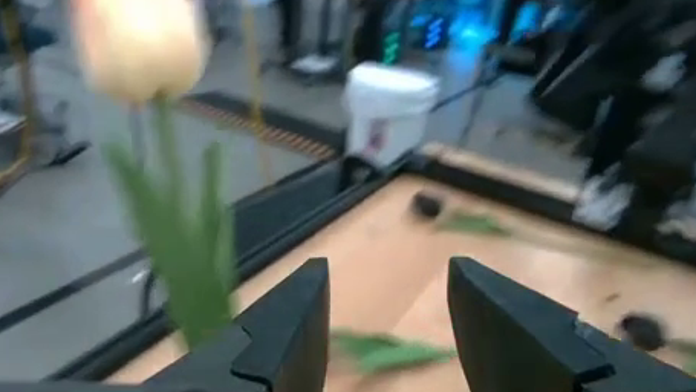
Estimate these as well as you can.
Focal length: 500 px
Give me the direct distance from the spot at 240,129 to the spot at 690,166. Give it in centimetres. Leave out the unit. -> 318
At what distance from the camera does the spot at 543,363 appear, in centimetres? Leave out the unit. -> 7
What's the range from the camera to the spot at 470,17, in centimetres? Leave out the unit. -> 520
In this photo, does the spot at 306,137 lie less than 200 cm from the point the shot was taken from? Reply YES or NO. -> NO
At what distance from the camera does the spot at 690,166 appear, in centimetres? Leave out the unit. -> 64
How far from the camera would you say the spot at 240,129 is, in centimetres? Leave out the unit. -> 355
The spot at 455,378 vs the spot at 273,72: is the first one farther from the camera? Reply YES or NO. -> NO
